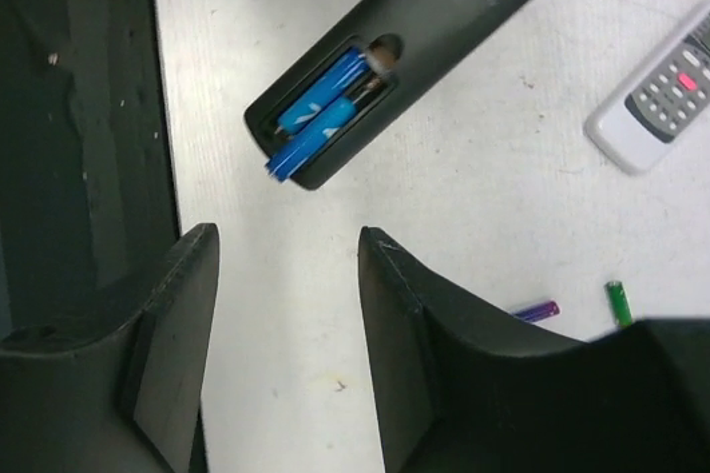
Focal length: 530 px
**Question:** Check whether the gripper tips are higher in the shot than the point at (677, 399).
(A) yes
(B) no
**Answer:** A

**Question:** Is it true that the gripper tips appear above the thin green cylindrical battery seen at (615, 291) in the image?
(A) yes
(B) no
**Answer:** A

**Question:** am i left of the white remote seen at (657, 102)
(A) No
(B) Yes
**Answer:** B

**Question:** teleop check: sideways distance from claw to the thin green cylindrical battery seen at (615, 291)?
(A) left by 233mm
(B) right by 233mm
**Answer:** B

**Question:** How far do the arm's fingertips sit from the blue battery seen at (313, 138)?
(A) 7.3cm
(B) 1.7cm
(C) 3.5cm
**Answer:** A

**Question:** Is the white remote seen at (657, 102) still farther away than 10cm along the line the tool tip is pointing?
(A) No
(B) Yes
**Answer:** B

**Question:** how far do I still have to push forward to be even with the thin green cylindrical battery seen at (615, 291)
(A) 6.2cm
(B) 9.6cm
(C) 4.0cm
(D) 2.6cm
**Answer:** B

